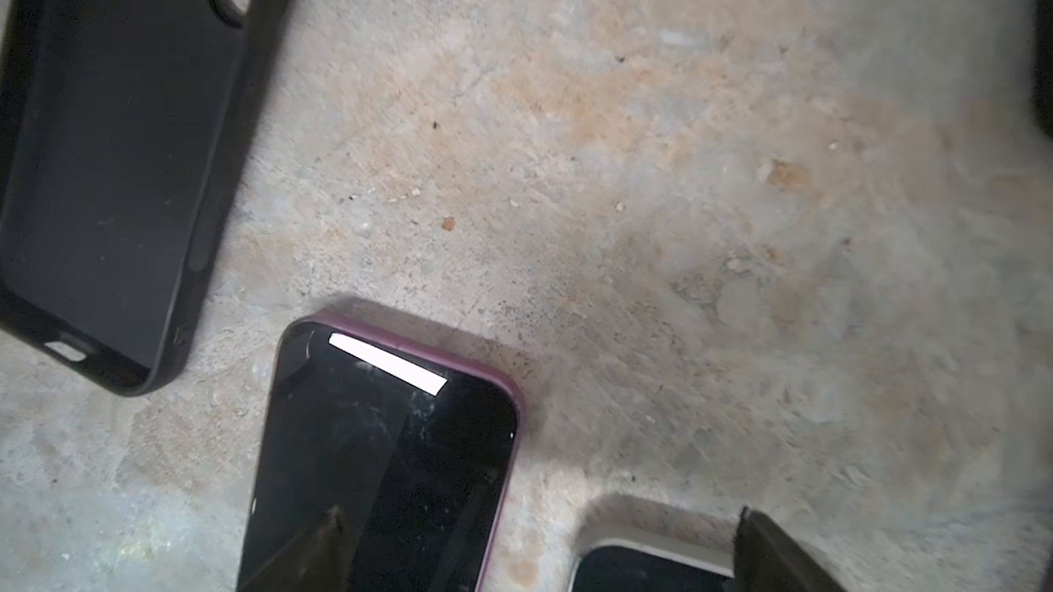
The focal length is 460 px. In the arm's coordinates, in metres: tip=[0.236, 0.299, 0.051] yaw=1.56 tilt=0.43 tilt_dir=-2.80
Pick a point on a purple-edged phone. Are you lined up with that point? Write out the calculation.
Purple-edged phone: at (394, 422)
Where the gripper would land: (547, 461)
Gap right in the picture ~ -0.041 m
Gap up in the picture ~ 0.012 m
Picture right, in the arm's axes = (cos(yaw), sin(yaw)) = (cos(1.56), sin(1.56)) = (0.011, 1.000)
Picture up, in the arm's axes = (-sin(yaw), cos(yaw)) = (-1.000, 0.011)
Move = gap right * picture right + gap up * picture up = -0.041 * (0.011, 1.000) + 0.012 * (-1.000, 0.011) = (-0.012, -0.041) m
Goal = tip + move = (0.236, 0.299) + (-0.012, -0.041) = (0.224, 0.258) m
Length of the move = sqrt((-0.012)**2 + (-0.041)**2) = 0.043 m
Lined up (within 0.02 m)? 0.043 >= 0.02, so no
